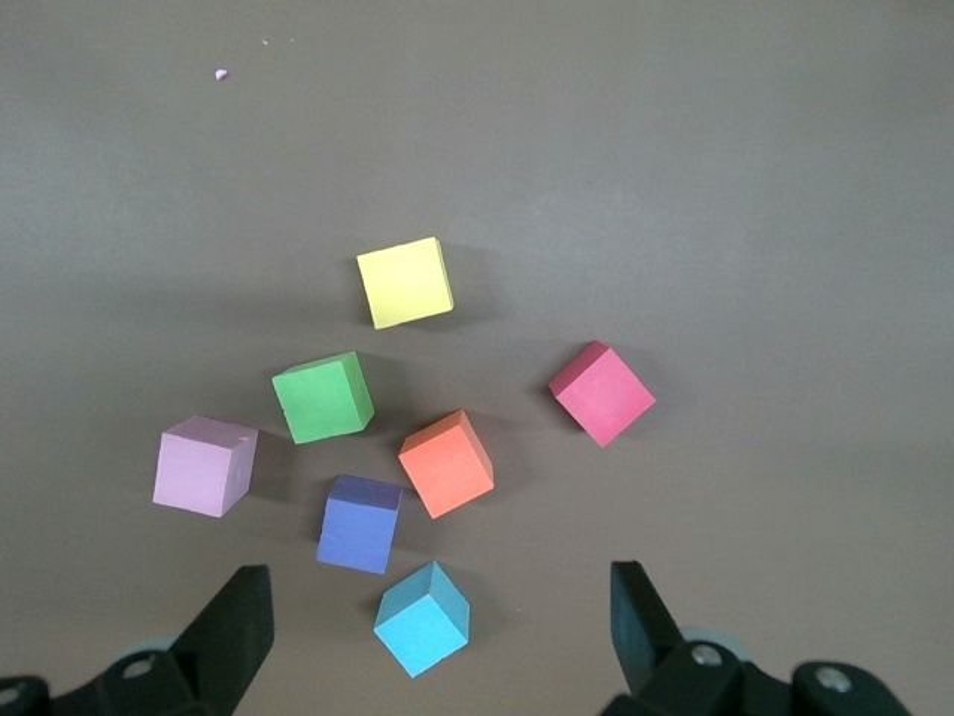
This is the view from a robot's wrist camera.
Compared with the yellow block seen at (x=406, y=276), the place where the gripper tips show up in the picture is lower.
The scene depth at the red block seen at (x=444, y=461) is 48 cm.
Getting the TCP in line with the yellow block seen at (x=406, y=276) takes 5 cm to the left and 9 cm up.
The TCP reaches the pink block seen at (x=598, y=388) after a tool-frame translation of 11 cm to the right, 0 cm up and 31 cm forward.
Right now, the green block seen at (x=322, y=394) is 33 cm from the gripper tips.
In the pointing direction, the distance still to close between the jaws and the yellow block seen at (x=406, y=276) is 31 cm.
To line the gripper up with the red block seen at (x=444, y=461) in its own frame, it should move 2 cm to the left and 6 cm down.
